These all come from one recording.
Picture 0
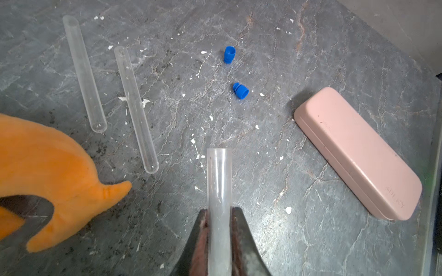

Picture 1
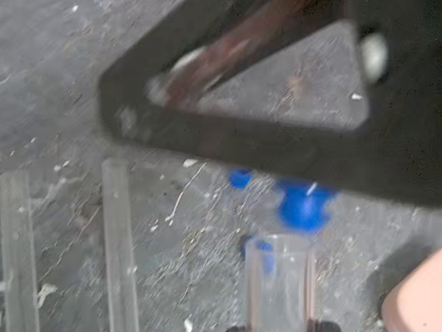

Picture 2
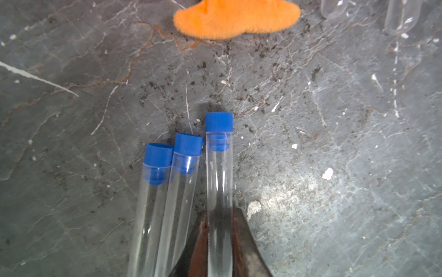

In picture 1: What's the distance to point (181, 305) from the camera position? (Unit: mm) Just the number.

264

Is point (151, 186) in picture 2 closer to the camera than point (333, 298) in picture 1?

yes

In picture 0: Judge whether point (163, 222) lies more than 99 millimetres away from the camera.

yes

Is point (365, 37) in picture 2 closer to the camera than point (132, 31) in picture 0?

yes

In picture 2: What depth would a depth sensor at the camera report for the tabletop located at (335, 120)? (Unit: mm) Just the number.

99

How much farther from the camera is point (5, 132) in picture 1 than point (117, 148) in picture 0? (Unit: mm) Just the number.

148

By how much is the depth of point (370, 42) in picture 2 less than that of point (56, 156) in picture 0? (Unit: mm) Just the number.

21

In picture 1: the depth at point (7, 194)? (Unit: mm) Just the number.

287

